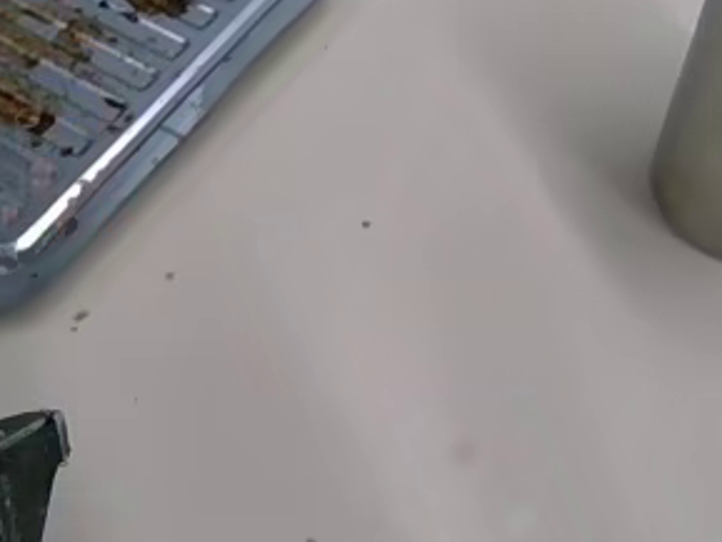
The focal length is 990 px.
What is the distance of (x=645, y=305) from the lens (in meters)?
0.25

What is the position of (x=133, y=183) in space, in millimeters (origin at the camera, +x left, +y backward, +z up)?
(61, -266, 23)

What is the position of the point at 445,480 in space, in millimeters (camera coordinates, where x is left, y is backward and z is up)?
(-20, -227, -49)

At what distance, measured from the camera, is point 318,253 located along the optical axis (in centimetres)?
25.9

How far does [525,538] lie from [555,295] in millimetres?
66

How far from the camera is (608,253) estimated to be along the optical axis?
263 millimetres

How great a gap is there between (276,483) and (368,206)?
0.08m

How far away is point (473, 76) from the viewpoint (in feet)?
0.96

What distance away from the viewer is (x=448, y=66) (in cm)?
29.5

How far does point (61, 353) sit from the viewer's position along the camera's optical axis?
0.790 feet

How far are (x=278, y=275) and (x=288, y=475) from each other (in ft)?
0.18

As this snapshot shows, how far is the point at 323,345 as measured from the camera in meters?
0.24

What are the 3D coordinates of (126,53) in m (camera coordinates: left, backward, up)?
(0.068, -0.290, 0.062)

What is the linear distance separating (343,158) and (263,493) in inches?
3.85

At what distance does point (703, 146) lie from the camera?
0.24 meters

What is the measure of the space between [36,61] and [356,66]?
0.09 meters

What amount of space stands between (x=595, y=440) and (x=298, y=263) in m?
0.09

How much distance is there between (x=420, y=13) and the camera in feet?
1.00
